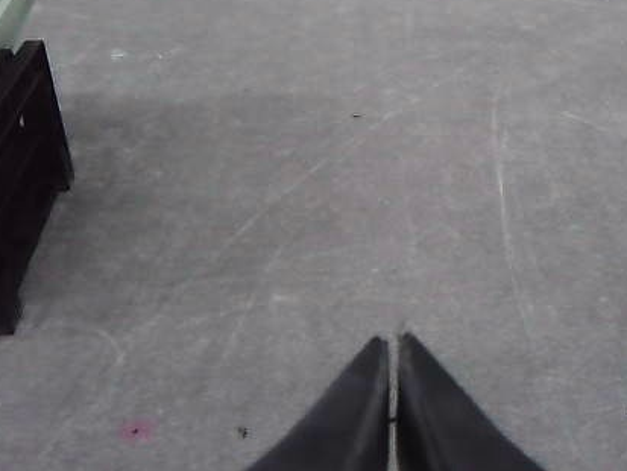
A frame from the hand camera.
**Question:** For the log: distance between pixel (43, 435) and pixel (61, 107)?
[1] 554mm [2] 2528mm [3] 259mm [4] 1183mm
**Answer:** [3]

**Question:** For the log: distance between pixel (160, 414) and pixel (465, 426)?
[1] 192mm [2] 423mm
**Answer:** [1]

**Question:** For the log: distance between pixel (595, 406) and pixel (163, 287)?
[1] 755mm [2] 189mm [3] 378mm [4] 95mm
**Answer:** [2]

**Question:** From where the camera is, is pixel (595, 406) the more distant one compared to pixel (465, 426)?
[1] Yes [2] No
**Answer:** [1]

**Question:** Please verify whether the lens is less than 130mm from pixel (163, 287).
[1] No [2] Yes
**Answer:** [1]

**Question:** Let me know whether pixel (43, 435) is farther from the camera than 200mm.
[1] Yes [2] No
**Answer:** [1]

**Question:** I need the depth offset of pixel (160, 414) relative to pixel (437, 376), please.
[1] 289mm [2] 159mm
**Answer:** [2]

